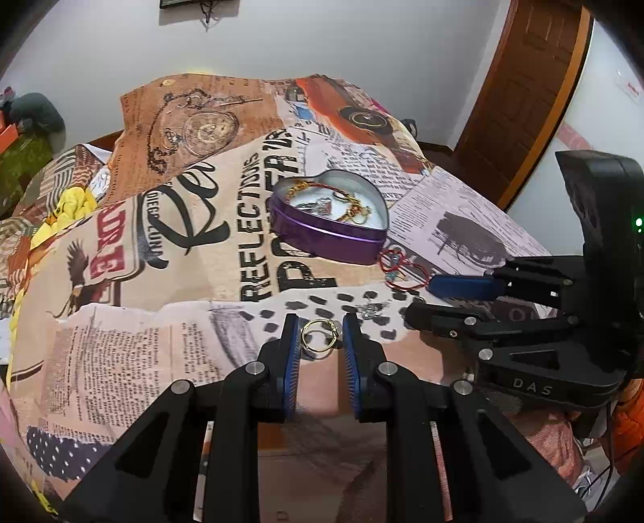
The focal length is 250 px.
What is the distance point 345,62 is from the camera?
114.2 centimetres

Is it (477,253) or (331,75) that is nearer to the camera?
(477,253)

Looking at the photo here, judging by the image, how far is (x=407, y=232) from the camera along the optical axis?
0.236 meters

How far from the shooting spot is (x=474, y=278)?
0.151 meters

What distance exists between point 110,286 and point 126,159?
43.2 cm

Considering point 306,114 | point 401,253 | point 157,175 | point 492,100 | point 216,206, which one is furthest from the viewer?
point 492,100

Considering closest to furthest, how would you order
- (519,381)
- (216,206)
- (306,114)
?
(519,381), (216,206), (306,114)

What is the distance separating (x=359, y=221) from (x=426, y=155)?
2.073 metres

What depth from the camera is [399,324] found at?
15.5 cm

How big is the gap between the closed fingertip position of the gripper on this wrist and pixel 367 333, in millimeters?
36

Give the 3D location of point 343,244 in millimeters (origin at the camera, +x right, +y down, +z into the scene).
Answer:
(15, -11, 185)

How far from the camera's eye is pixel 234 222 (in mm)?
213

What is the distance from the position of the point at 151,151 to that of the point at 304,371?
0.525 m

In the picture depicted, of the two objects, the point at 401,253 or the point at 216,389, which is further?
the point at 401,253

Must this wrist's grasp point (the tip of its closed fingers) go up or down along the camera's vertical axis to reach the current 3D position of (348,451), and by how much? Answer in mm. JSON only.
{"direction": "down", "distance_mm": 58}

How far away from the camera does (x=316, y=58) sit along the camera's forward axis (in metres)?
1.072

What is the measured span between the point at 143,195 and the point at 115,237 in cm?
5.9

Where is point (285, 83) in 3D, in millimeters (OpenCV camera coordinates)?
(-123, -587, 665)

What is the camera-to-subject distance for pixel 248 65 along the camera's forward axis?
98.9cm

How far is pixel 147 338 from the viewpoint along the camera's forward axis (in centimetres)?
12.2

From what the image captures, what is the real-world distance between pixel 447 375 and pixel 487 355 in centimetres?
4.9

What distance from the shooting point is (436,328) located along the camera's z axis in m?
0.131

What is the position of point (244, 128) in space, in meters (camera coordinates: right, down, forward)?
(-0.162, -0.272, 0.444)

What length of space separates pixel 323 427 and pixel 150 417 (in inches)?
3.17

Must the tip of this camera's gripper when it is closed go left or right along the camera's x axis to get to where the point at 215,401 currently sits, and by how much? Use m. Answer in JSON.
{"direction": "left", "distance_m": 0.034}

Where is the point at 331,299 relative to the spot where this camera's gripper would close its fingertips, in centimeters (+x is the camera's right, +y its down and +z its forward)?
(0.6, -0.8, 3.3)

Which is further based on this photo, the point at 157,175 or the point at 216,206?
the point at 157,175
